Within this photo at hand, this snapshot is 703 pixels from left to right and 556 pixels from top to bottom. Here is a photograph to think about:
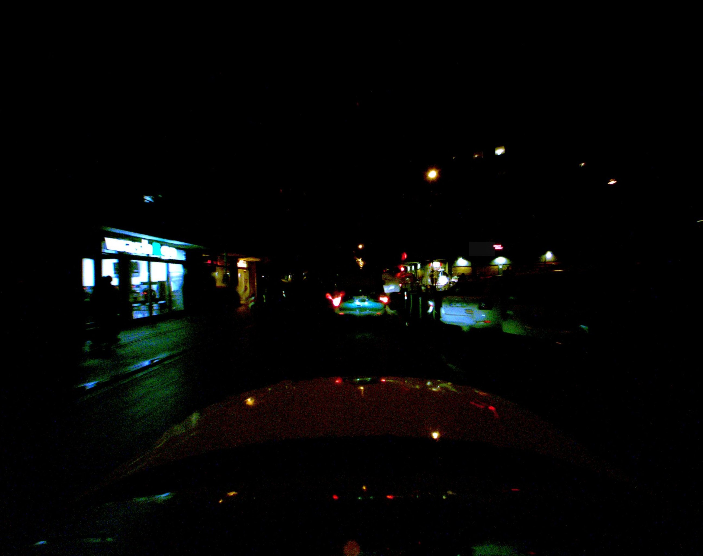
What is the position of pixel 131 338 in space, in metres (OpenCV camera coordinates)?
(-5.98, 1.62, 7.00)

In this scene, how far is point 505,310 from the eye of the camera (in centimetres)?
431

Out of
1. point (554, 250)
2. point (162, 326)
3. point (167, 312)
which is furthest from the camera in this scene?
point (554, 250)

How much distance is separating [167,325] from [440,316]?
8.90 m

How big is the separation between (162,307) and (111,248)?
3410 mm

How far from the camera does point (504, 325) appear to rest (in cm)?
425

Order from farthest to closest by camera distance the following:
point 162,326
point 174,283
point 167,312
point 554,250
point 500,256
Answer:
point 500,256 > point 554,250 > point 174,283 > point 167,312 > point 162,326

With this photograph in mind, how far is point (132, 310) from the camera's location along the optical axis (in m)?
6.71

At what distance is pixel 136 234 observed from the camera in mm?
8340

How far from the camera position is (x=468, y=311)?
635cm

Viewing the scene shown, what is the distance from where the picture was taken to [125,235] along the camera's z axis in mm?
8373

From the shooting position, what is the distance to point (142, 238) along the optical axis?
9.02 metres

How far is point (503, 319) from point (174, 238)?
35.5ft

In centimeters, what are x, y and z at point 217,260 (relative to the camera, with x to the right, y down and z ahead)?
(-765, -88, 1447)

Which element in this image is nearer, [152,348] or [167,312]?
[152,348]

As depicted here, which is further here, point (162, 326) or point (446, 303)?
point (162, 326)

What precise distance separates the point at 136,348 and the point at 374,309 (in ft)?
20.7

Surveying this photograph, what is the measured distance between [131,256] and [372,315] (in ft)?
27.8

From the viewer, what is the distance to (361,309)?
8.72m

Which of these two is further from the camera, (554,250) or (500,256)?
(500,256)

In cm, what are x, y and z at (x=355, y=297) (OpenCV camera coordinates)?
(-2, 69, 886)

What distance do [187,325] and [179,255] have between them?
166 inches

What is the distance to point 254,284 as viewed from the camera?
64.5ft
